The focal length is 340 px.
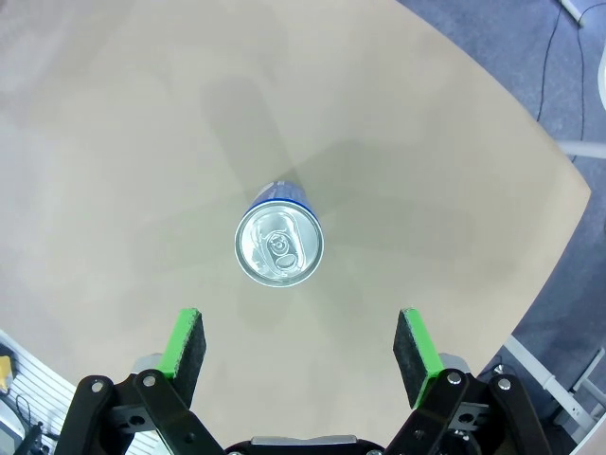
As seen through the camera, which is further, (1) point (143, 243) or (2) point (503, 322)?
(2) point (503, 322)

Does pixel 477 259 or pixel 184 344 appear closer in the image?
pixel 184 344

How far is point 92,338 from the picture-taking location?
1.180 ft

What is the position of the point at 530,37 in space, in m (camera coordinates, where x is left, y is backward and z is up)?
(-0.965, -1.075, 0.833)

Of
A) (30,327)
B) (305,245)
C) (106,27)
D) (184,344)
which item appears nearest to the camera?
(184,344)

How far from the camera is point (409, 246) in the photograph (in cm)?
34.9

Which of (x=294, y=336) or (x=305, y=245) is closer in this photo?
(x=305, y=245)

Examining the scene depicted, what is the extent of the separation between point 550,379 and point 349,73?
1.316 metres

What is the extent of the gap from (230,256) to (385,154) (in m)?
0.183

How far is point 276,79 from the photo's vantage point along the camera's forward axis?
302 millimetres

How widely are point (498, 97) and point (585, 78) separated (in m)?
1.487

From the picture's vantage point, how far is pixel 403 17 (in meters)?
0.291

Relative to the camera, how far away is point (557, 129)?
117.4 centimetres

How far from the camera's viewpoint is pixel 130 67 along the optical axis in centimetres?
29.0

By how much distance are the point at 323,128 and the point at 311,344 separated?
230 mm

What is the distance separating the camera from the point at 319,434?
1.349 ft

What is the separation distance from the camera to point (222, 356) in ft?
1.216

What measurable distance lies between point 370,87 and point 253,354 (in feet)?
1.010

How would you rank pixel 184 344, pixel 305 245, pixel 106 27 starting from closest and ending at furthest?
1. pixel 184 344
2. pixel 305 245
3. pixel 106 27

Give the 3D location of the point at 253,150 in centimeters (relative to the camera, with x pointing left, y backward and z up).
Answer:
(4.8, -31.7, 7.8)

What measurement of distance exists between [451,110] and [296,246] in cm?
23.3

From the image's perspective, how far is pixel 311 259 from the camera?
0.206m

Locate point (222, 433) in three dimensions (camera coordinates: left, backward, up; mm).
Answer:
(110, -404, -270)
